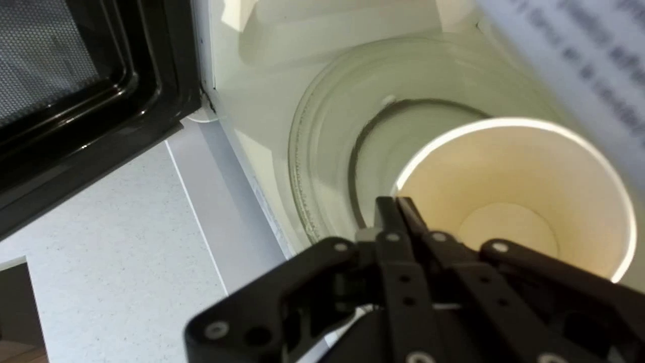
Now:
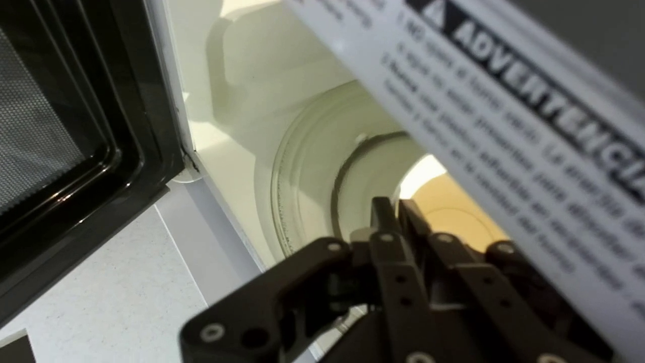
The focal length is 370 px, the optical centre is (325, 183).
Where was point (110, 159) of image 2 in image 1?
[125, 82]
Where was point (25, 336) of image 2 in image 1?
[24, 263]
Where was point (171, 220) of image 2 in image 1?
[181, 159]
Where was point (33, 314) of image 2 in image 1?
[33, 242]
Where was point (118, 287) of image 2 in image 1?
[119, 228]
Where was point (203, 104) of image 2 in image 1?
[229, 37]
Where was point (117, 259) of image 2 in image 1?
[121, 201]
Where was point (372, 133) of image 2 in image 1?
[401, 96]
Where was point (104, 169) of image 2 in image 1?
[118, 92]
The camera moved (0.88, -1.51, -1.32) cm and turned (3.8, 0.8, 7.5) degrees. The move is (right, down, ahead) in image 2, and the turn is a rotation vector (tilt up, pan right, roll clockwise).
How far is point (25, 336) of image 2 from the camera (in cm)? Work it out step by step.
In image 1: (24, 263)
Lens distortion: small
Without the rotation = (24, 263) rotated by (-3.8, -0.8, -7.5) degrees = (24, 331)
Disparity in y = 331 - 336 = -5 px, too small to triangulate
Depth by eye: about 68.7 cm
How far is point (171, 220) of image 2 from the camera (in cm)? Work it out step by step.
In image 1: (181, 159)
Lens distortion: small
Without the rotation = (181, 159) rotated by (-3.8, -0.8, -7.5) degrees = (175, 203)
Disparity in y = 203 - 220 = -17 px
Pixels from centre = 203 - 183 = 20 px
Depth = (focal length * move down - pixels from centre * move ahead) / disparity = (370 * (-1.51) - 20 * (-1.32)) / (-17) = (-558.7 - (-26.4)) / (-17) = -532.3 / (-17) = 31.3 cm
